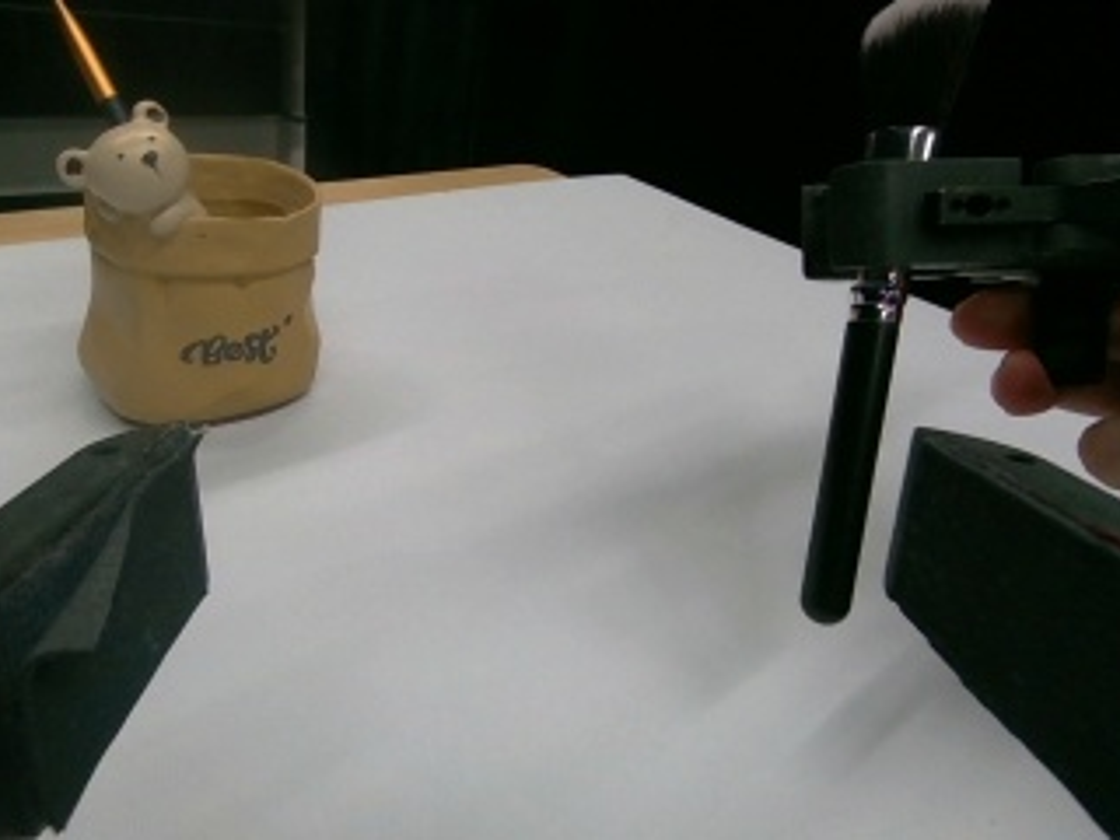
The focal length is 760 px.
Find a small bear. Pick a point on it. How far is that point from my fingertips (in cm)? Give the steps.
Where the fingertips would meet: at (538, 471), depth ≈ 11.4 cm
Small bear: at (131, 169), depth ≈ 21.1 cm
Ahead = object depth − fingertip depth = 21.1 − 11.4 = 9.7 cm
Right of the fingertips ≈ -10.5 cm
Down from the fingertips ≈ -7.8 cm
Straight-line distance = √(ahead² + right² + down²) = √(9.7² + (-10.5)² + (-7.8)²) = 16.3 cm
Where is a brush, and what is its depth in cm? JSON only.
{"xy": [901, 50], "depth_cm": 17.6}
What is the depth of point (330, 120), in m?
2.20
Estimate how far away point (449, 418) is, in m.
0.30
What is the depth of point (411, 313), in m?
0.38
